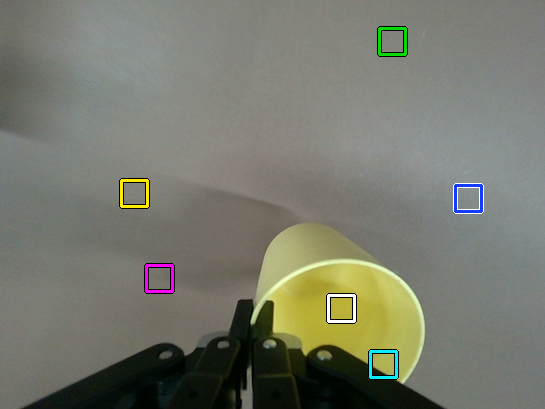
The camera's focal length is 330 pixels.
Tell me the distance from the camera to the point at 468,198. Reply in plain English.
Depth: 25 centimetres.
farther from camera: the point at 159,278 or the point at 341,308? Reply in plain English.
The point at 159,278 is the farther one.
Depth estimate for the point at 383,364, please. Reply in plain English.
About 16 centimetres.
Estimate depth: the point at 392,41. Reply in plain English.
It's about 22 centimetres away.
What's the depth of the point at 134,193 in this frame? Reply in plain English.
Roughly 23 centimetres.
